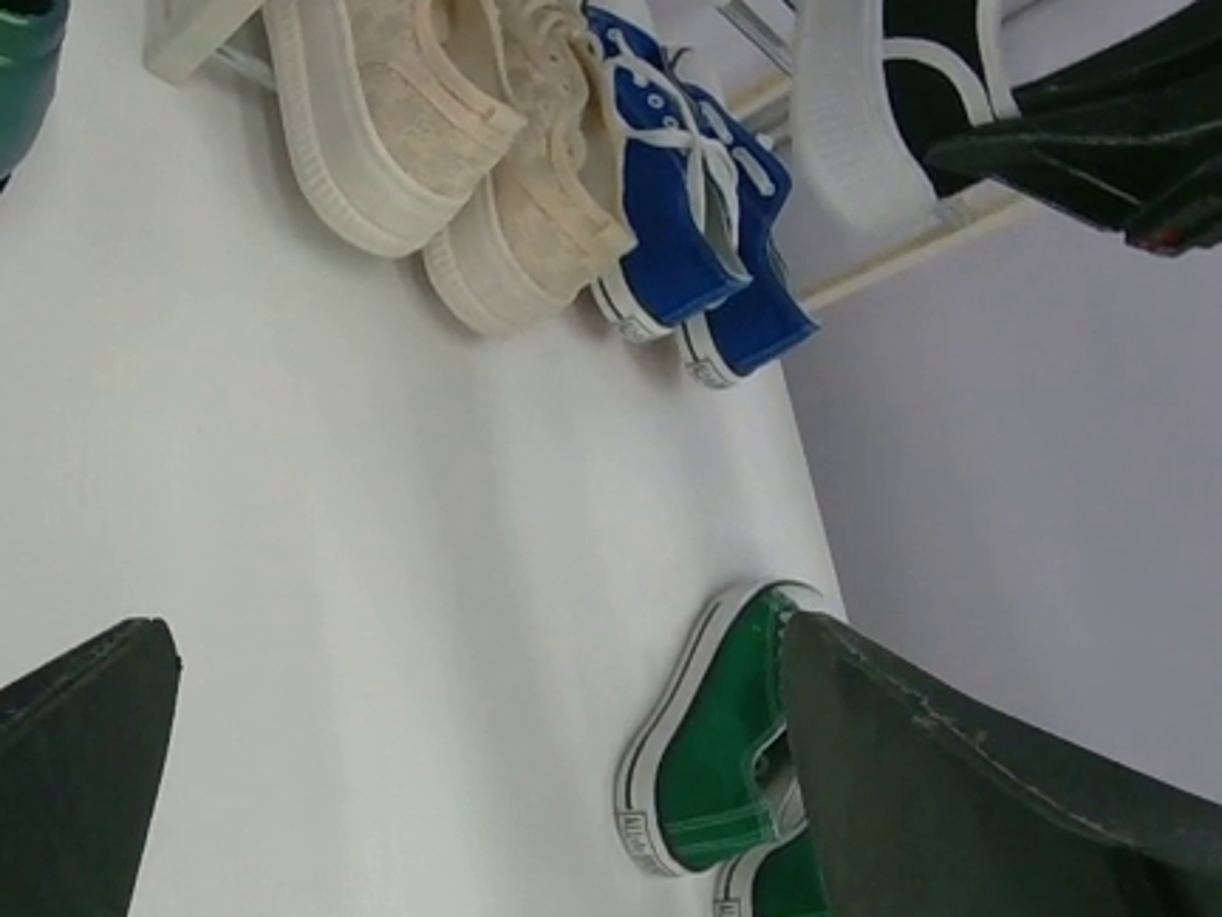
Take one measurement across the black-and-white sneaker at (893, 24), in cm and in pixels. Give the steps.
True size ≈ 7.3 cm
Opposite edges: (801, 21), (999, 28)
Apparent size = sqrt((999 - 801)^2 + (28 - 21)^2) = 198 px
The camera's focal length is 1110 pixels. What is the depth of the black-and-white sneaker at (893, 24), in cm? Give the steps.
Depth = focal length * true size / apparent size = 1110 * 7.3 / 198 = 40.9 cm
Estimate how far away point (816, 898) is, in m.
0.561
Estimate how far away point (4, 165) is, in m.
0.348
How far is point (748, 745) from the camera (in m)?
0.562
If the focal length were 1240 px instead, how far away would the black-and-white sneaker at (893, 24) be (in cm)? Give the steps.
Depth = focal length * true size / apparent size = 1240 * 7.3 / 198 = 45.7 cm
